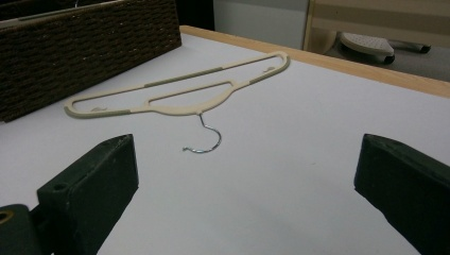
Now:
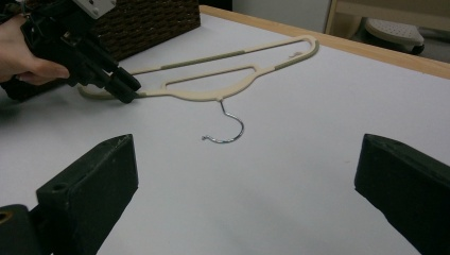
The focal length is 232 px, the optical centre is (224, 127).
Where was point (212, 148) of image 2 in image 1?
[193, 158]
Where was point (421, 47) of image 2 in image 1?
[392, 57]
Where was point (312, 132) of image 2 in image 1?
[283, 139]
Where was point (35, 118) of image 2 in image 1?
[21, 138]
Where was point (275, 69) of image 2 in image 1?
[250, 83]
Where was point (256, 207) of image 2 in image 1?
[231, 208]
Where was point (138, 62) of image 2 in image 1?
[122, 81]
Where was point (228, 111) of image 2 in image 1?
[207, 123]
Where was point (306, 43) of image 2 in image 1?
[278, 58]
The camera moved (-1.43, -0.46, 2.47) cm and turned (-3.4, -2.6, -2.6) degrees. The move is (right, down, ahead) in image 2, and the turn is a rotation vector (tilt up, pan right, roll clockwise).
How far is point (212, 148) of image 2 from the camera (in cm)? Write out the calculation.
Match in image 1: (193, 158)
Lens distortion: small
With the camera's turn undone = (193, 158) rotated by (3.4, 2.6, 2.6) degrees = (203, 143)
Shift in x = 203 - 212 = -9 px, too small to triangulate
Estimated depth: about 25.8 cm
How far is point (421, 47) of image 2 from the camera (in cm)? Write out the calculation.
Match in image 1: (392, 57)
Lens distortion: small
With the camera's turn undone = (392, 57) rotated by (3.4, 2.6, 2.6) degrees = (416, 47)
Shift in x = 416 - 421 = -5 px, too small to triangulate
Estimated depth: about 151.5 cm
